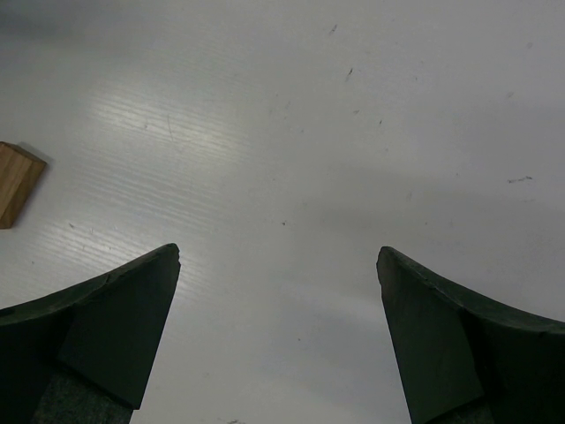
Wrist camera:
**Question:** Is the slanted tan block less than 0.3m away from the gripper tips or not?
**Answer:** Yes.

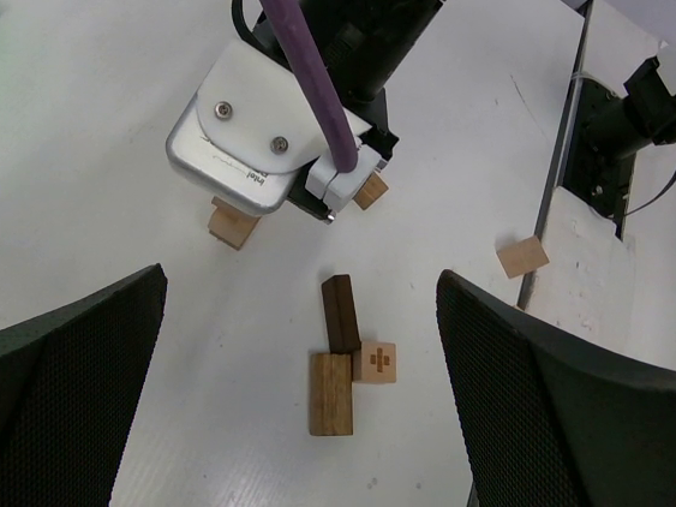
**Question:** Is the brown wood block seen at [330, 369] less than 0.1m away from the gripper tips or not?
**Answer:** No.

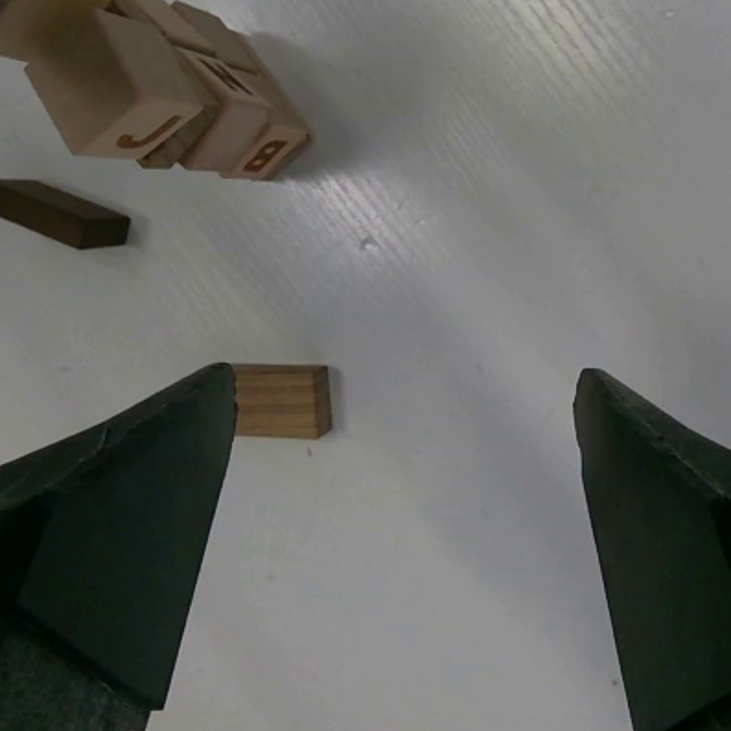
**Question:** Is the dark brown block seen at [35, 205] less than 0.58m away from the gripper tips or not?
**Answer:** Yes.

